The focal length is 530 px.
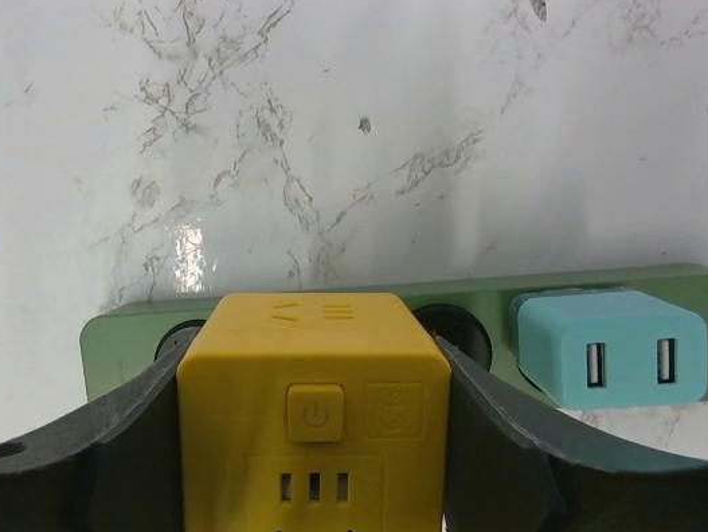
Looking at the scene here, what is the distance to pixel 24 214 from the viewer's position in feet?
0.729

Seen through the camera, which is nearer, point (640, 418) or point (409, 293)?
point (409, 293)

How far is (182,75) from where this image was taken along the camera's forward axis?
21.4 centimetres

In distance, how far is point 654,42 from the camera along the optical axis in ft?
0.678

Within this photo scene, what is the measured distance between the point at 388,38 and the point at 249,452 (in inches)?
6.66

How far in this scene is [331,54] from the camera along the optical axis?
21.1cm

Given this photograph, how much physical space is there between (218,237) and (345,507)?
0.140 meters

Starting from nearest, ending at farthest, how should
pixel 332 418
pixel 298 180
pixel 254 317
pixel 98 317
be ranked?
1. pixel 332 418
2. pixel 254 317
3. pixel 98 317
4. pixel 298 180

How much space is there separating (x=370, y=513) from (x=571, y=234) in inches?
5.89

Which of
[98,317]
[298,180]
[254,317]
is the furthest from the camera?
[298,180]

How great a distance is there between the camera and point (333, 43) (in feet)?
0.692

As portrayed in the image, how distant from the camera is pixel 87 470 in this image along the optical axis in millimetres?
71

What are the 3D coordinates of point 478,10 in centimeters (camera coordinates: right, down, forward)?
(4.8, -9.9, 20.8)

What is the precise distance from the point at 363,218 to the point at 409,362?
11.5 cm

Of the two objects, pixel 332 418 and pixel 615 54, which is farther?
pixel 615 54

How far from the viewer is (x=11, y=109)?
218mm

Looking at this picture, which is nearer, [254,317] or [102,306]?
[254,317]

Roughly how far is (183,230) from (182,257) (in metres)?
0.012

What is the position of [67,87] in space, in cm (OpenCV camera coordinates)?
(-12.2, -7.6, 21.6)

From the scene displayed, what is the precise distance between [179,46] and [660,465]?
21.7 centimetres

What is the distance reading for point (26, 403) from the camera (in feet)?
0.757

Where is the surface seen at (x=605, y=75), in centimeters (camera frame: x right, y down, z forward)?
(9.7, -7.3, 20.8)

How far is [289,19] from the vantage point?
21.1 centimetres
